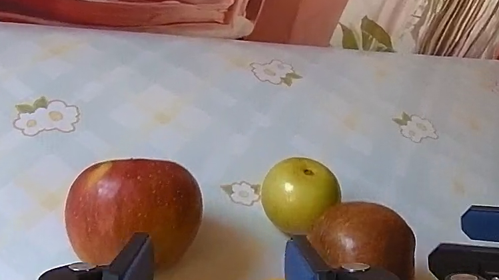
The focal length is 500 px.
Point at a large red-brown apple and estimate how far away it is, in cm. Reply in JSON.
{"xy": [124, 198], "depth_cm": 22.3}
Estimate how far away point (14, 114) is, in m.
0.319
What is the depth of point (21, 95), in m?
0.334
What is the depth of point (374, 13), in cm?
59.4
